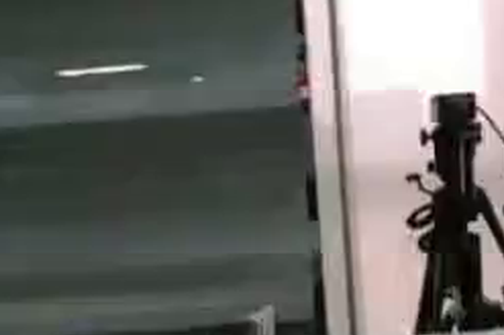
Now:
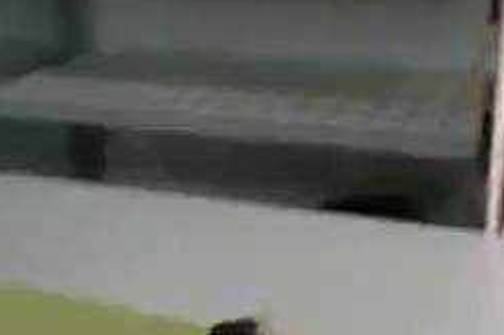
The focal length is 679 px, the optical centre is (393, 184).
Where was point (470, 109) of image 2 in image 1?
[304, 280]
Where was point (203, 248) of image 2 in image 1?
out of view
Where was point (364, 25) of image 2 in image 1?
[209, 228]
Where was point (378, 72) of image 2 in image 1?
[226, 266]
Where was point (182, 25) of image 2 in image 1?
[35, 249]
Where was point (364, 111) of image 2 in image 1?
[214, 296]
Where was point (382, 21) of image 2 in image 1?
[225, 222]
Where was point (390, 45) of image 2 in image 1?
[235, 242]
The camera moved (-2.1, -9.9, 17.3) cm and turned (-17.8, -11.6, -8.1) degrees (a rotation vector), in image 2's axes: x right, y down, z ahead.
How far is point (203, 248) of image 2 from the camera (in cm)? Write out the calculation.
In image 1: out of view, so can't triangulate
Depth by eye: about 51.1 cm
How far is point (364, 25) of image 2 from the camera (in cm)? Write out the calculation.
In image 1: (209, 228)
Lens distortion: small
Corrected for the turn = (209, 228) rotated by (17.8, 11.6, 8.1) degrees = (358, -1)
Disparity in y = -1 - 25 = -26 px
Pixels from centre = -1 - 184 = -185 px
Depth = (focal length * move down - pixels from centre * move ahead) / disparity = (679 * (-9.9) - (-185) * 17.3) / (-26) = (-6722.1 - (-3200.5)) / (-26) = -3521.6 / (-26) = 135.4 cm
